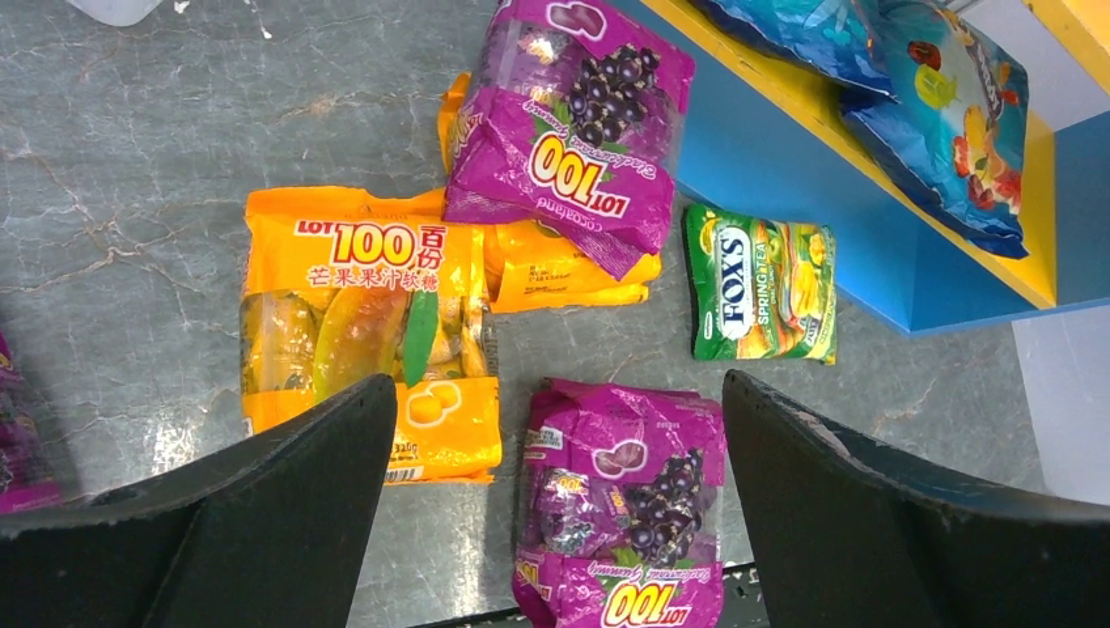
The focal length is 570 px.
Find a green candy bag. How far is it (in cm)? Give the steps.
Position in the image: (761, 261)
Edge pixels: (760, 220), (760, 357)
Span in pixels = 357 − 220 = 137 px
True span ≈ 12.2 cm
Depth = focal length × true span ÷ span in pixels = 570 × 12.2 ÷ 137 = 50.8 cm
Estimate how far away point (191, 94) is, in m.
0.341
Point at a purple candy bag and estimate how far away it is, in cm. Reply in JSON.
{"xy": [618, 550], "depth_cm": 33.6}
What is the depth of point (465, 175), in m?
0.301
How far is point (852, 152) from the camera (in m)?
0.399
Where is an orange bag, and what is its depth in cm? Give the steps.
Position in the image: (364, 291)
Edge pixels: (241, 336), (482, 333)
Span in pixels = √((482 − 241)² + (336 − 333)²) = 241 px
True span ≈ 12.8 cm
Depth = focal length × true span ÷ span in pixels = 570 × 12.8 ÷ 241 = 30.3 cm
